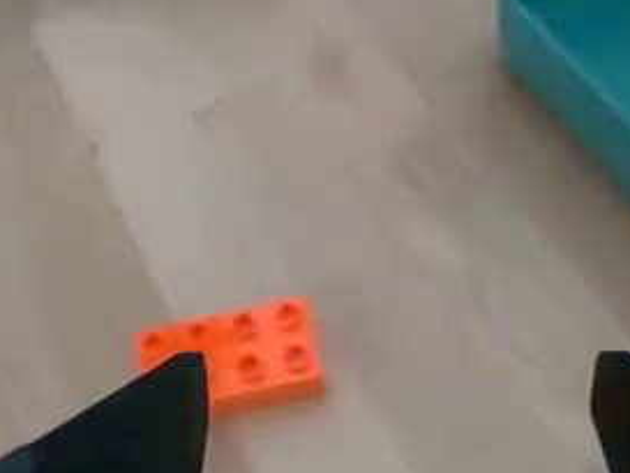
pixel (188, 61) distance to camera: 35.2 centimeters
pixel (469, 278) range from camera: 28.1 centimeters
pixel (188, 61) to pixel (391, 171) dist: 11.5 centimeters
